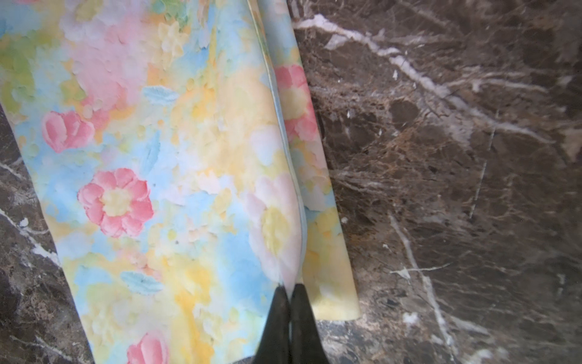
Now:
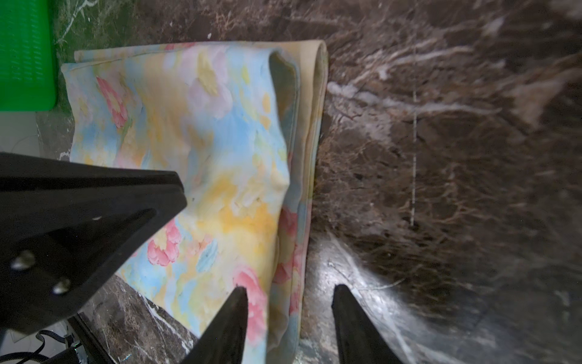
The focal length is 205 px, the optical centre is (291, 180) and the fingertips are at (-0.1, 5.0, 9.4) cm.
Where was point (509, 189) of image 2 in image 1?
[546, 200]
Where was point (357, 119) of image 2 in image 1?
[443, 118]
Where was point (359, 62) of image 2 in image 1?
[457, 69]
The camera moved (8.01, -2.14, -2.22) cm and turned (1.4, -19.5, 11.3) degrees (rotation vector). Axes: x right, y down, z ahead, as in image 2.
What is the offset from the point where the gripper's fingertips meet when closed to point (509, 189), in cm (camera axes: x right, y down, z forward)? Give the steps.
Match in image 1: (546, 200)
Lens distortion: small
With the camera's turn undone = (546, 200) rotated by (-1.4, 19.5, -11.3) degrees = (874, 119)
Parallax in x = 874 - 509 = 365 px
Pixels from centre = 874 - 291 = 583 px
Depth = (focal length * move right - pixels from centre * move ahead) / parallax = (205 * 8.01 - 583 * (-2.22)) / 365 = (1642.05 - (-1294.26)) / 365 = 2936.31 / 365 = 8.0 cm
Right of the camera = (x - centre x) * depth / focal length = (509 - 291) * 8.0 / 205 = 8.5 cm
Down from the camera = (y - centre y) * depth / focal length = (189 - 180) * 8.0 / 205 = 0.4 cm
Offset = (right, down, depth) - fingertips = (8.5, 0.4, 8.0) - (-0.1, 5.0, 9.4) = (8.6, -4.6, -1.4) cm
Between the fingers? no
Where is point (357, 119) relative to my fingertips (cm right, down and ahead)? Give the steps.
Match in image 1: (443, 118)
Lens distortion: small
With the camera's turn undone = (443, 118) rotated by (-1.4, 19.5, -11.3) degrees = (567, 51)
Parallax in x = 567 - 357 = 210 px
Pixels from centre = 567 - 291 = 276 px
Depth = (focal length * move right - pixels from centre * move ahead) / parallax = (205 * 8.01 - 276 * (-2.22)) / 210 = (1642.05 - (-612.72)) / 210 = 2254.77 / 210 = 10.7 cm
Right of the camera ≈ 3.5 cm
Down from the camera ≈ -3.0 cm
Offset = (right, down, depth) - fingertips = (3.5, -3.0, 10.7) - (-0.1, 5.0, 9.4) = (3.6, -8.0, 1.3) cm
Between the fingers? no
